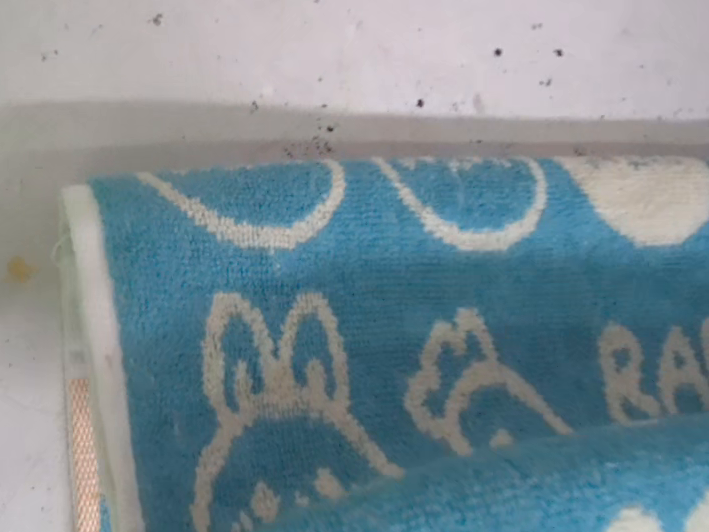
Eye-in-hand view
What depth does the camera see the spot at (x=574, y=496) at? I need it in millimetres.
about 139 millimeters
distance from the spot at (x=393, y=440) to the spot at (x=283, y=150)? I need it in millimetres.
about 75 millimeters
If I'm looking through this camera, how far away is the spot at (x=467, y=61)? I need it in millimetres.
about 210 millimeters
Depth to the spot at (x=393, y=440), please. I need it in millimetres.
about 158 millimeters
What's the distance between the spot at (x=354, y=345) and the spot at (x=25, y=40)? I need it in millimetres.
about 104 millimeters
